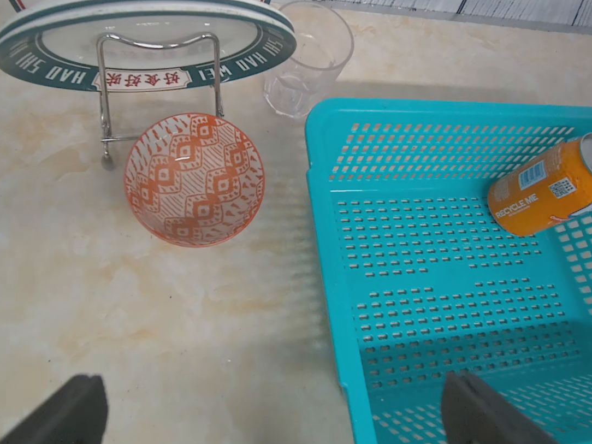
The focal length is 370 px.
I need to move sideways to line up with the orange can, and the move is twenty-eight centimetres to the right.
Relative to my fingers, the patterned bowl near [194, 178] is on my left.
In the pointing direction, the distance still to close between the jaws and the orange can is twenty-three centimetres.
